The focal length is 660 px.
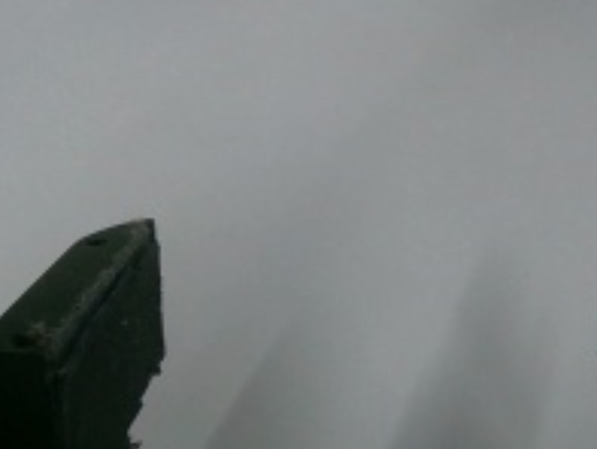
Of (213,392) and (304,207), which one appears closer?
(213,392)

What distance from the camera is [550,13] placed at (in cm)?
20.7

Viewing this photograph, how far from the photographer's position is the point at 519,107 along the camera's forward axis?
0.599ft

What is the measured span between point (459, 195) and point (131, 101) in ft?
0.293

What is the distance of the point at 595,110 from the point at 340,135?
75 millimetres

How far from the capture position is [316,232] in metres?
0.156

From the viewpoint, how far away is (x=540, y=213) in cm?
16.2

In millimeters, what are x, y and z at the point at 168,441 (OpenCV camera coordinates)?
(-25, 41, 127)

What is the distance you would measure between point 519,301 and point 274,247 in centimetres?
5.7

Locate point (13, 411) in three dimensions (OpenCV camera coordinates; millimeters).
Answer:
(-29, 19, 68)

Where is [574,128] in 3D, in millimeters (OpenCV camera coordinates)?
(77, -26, 179)

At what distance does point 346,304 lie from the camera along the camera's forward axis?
14.5 cm

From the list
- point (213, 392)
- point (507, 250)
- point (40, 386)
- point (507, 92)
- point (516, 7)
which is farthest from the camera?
point (516, 7)

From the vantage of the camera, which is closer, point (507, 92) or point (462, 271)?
point (462, 271)

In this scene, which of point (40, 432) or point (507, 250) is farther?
point (507, 250)

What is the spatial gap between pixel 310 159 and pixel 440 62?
0.181ft

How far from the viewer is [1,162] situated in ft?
0.536

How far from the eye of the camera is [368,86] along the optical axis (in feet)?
0.605

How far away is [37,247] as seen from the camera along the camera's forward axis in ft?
0.492

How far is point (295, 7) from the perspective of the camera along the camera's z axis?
0.666 ft

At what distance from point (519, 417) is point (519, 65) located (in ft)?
0.354

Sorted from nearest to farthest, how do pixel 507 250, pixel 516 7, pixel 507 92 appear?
pixel 507 250 → pixel 507 92 → pixel 516 7

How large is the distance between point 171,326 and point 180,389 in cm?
1.4
